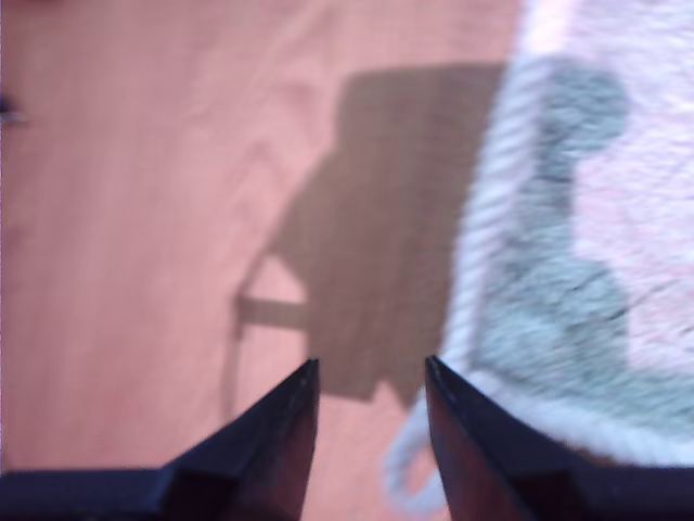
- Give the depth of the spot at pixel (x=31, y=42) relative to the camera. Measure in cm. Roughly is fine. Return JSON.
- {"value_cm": 27}
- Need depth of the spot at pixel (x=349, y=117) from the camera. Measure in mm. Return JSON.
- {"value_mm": 190}
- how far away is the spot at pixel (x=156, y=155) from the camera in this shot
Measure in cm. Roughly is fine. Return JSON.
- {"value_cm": 23}
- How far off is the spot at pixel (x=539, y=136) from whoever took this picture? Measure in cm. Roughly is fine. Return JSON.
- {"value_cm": 16}
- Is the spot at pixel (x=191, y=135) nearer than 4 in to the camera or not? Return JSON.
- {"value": false}
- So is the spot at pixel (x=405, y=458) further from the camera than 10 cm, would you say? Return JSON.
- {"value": true}
